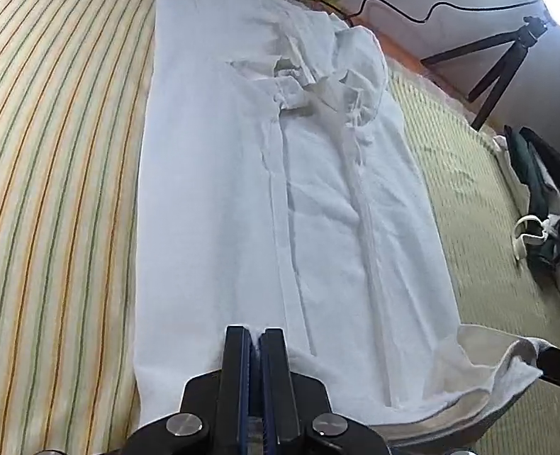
What's the depth to the surface at column 273, row 230? By my estimate, the surface at column 273, row 230 is 10 inches from the camera.
What's the camera depth reading for the surface at column 483, row 271? The surface at column 483, row 271 appears at a camera distance of 16 inches.
How far away from the viewer does the surface at column 378, row 155 sit? The estimated depth of the surface at column 378, row 155 from the camera is 14 inches.
Does the surface at column 331, row 429 lie beyond 6 inches of the camera? No.
What depth does the camera see the surface at column 345, row 204 at? The z-distance from the camera to the surface at column 345, row 204 is 12 inches.
How far into the scene is the surface at column 413, row 343, counting from the camera? The depth of the surface at column 413, row 343 is 11 inches.
Now find how far the surface at column 378, row 155 is from the surface at column 483, row 271. In the real scene, the surface at column 483, row 271 and the surface at column 378, row 155 are separated by 6 inches, point to point.
How far away from the viewer does the surface at column 490, row 434 sit? Along the camera's viewing axis, the surface at column 490, row 434 is 12 inches out.
